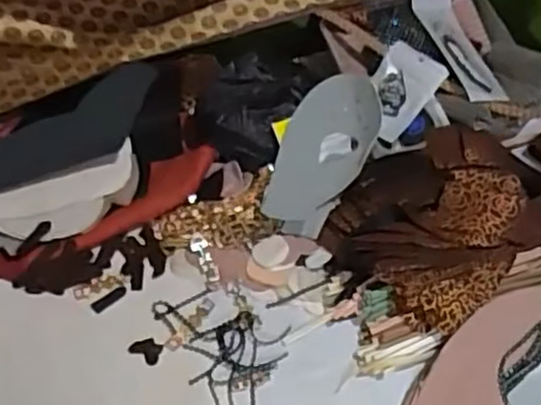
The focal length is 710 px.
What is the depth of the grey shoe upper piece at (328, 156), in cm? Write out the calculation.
Endpoints: (356, 74), (293, 221)
Actual span ≈ 16.1 cm
Span in pixels = √((356 − 293)² + (221 − 74)²) = 160 px
Depth = focal length × actual span / span in pixels = 710 × 16.1 / 160 = 71.4 cm
